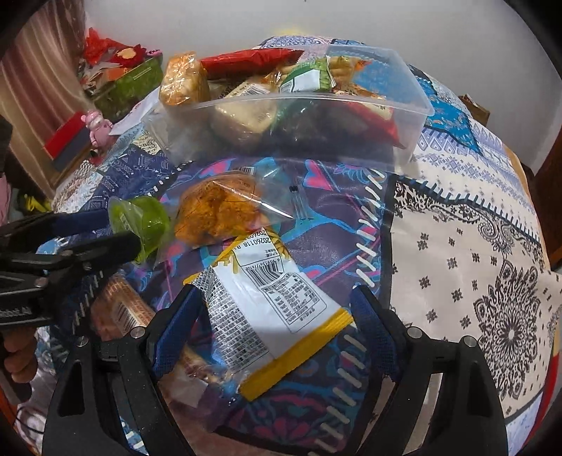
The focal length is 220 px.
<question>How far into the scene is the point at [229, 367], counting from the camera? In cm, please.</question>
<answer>Approximately 8.6 cm.</answer>
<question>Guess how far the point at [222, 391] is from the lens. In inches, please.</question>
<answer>The camera is 3.1 in from the point at [222, 391].</answer>
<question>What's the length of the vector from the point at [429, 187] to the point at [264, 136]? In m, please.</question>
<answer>Roughly 0.147 m in a straight line.</answer>
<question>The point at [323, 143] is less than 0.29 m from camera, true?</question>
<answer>Yes.</answer>
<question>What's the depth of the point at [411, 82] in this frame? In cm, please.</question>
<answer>12.4 cm or so.</answer>
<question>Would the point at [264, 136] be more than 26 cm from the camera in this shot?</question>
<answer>No.</answer>
